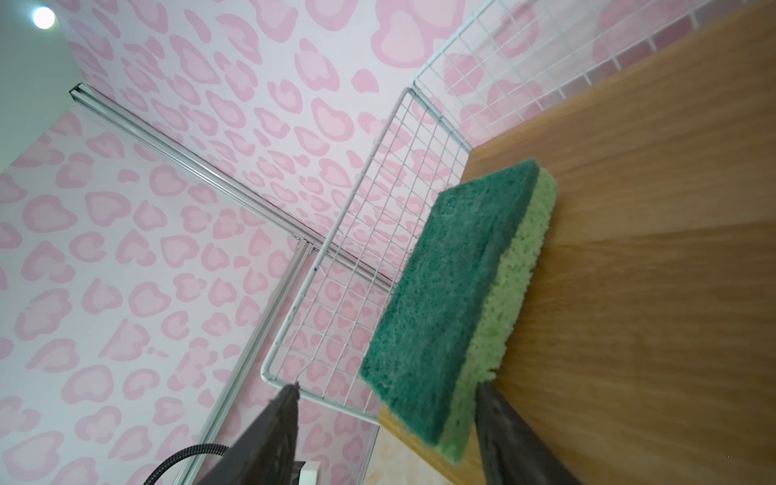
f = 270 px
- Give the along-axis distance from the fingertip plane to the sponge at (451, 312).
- 0.026m
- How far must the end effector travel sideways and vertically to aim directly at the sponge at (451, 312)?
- right 0.028m, up 0.014m
